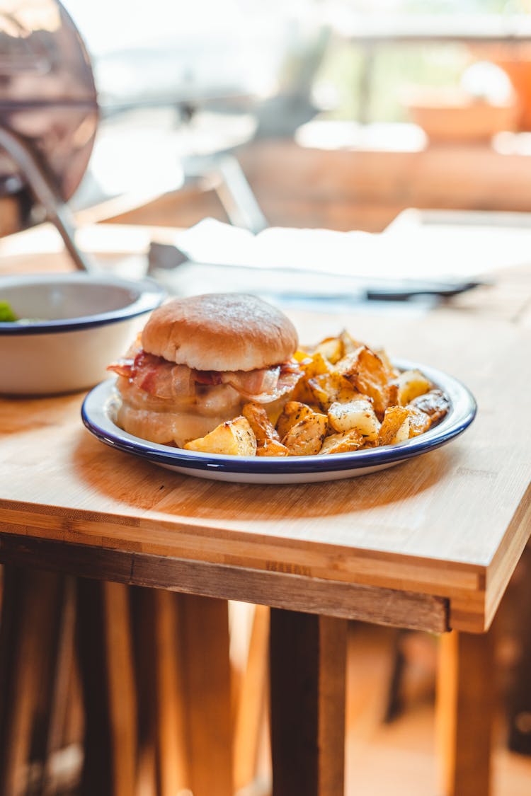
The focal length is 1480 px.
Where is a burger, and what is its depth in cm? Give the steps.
Location: (204, 366)
Edges: (119, 406), (294, 326)
Size in the image = sqrt((294 - 119)**2 + (406 - 326)**2) = 192 px
Actual size ~ 12.4 cm
Distance = focal length * actual size / size in the image = 1480 * 12.4 / 192 = 95.6 cm
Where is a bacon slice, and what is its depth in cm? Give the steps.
Location: (189, 378)
Edges: (107, 368), (295, 383)
Size in the image = sqrt((295 - 107)**2 + (383 - 368)**2) = 189 px
Actual size ~ 12.2 cm
Distance = focal length * actual size / size in the image = 1480 * 12.2 / 189 = 95.5 cm
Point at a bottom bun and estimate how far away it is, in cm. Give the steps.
Location: (165, 425)
Edges: (116, 421), (225, 419)
Size in the image = sqrt((225 - 116)**2 + (421 - 419)**2) = 109 px
Actual size ~ 7.0 cm
Distance = focal length * actual size / size in the image = 1480 * 7.0 / 109 = 95.0 cm
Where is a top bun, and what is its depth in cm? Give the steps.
Location: (219, 332)
Edges: (145, 330), (296, 336)
Size in the image = sqrt((296 - 145)**2 + (336 - 330)**2) = 151 px
Actual size ~ 9.8 cm
Distance = focal length * actual size / size in the image = 1480 * 9.8 / 151 = 96.1 cm
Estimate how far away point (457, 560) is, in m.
0.821
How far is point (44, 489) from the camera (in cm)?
92.3
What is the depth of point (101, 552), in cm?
89.3
